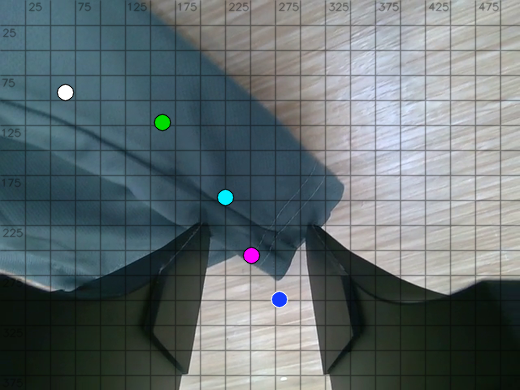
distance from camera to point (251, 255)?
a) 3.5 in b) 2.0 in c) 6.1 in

c

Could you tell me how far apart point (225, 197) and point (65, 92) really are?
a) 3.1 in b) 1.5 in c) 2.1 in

a

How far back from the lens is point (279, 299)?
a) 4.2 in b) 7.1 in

b

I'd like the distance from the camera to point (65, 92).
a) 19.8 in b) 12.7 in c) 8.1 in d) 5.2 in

d

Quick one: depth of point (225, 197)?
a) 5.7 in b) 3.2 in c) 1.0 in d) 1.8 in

a

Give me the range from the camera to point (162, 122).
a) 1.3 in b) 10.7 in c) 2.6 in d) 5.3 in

d

